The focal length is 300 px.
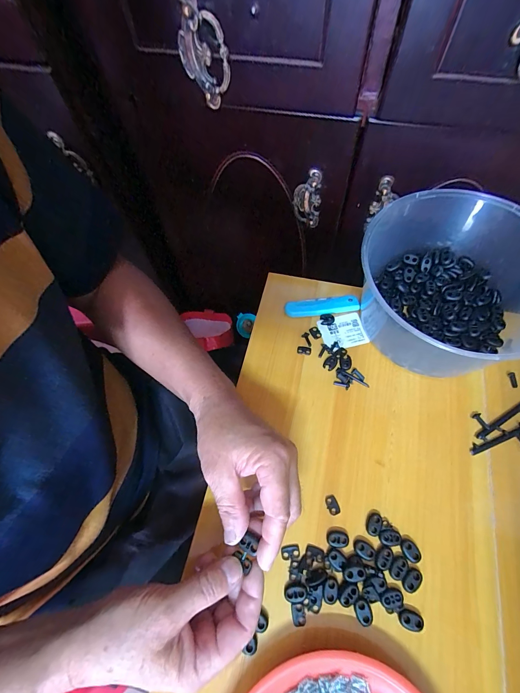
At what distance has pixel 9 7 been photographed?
1.146ft

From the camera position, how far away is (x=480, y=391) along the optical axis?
1.108ft

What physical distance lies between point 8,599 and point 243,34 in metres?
0.597

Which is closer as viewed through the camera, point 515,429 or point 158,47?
point 515,429

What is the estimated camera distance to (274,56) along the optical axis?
0.343 m

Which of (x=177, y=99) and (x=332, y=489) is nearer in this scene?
(x=332, y=489)

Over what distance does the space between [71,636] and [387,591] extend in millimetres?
256

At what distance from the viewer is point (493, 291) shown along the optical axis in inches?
15.14

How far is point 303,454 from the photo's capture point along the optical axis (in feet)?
1.031

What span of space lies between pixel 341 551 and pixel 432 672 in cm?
11.6

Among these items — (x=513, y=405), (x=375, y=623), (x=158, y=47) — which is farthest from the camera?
(x=158, y=47)

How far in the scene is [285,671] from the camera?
208mm

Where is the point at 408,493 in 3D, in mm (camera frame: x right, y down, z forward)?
(161, 160, 290)

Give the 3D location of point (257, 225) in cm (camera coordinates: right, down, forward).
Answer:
(-0.1, -21.0, 56.9)

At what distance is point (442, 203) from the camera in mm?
377

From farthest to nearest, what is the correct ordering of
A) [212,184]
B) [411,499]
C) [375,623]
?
[212,184]
[411,499]
[375,623]

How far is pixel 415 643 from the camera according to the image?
8.79 inches

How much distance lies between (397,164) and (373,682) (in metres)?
0.553

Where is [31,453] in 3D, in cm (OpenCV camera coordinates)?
(-17.8, 8.6, 23.2)

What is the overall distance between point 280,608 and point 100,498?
207 millimetres

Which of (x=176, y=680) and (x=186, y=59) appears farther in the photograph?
(x=186, y=59)

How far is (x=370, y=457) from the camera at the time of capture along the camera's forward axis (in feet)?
1.013

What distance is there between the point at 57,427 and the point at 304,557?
25.4 centimetres
